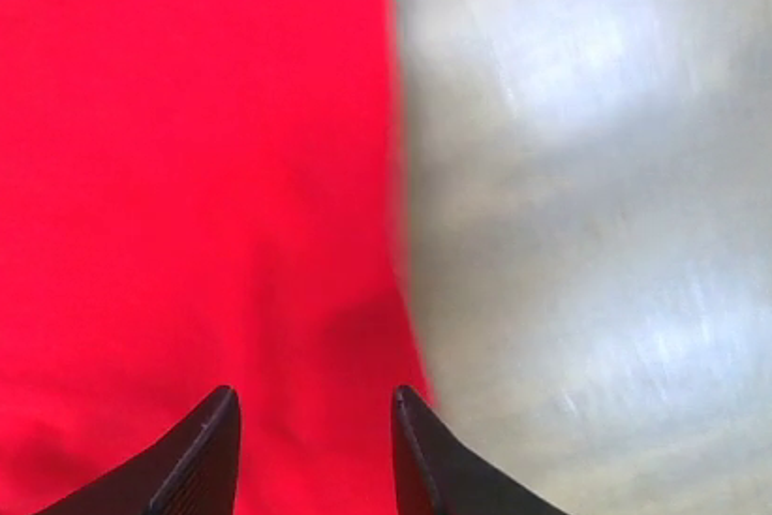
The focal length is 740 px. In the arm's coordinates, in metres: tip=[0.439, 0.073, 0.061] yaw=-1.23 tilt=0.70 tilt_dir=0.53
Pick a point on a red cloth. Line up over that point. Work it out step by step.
Red cloth: at (66, 100)
Spot straight below the gripper: (342, 353)
Error right in the image ≈ -0.069 m
Error up in the image ≈ 0.064 m
Image right, in the arm's axes = (cos(yaw), sin(yaw)) = (cos(-1.23), sin(-1.23)) = (0.334, -0.942)
Image up, in the arm's axes = (-sin(yaw), cos(yaw)) = (0.942, 0.334)
Move = error right * image right + error up * image up = -0.069 * (0.334, -0.942) + 0.064 * (0.942, 0.334) = (0.037, 0.086) m
New position = tip + move = (0.439, 0.073) + (0.037, 0.086) = (0.476, 0.159) m
Length of the move = sqrt(0.037^2 + 0.086^2) = 0.094 m
Lined up to begin with (within 0.02 m)? 0.094 >= 0.02, so no
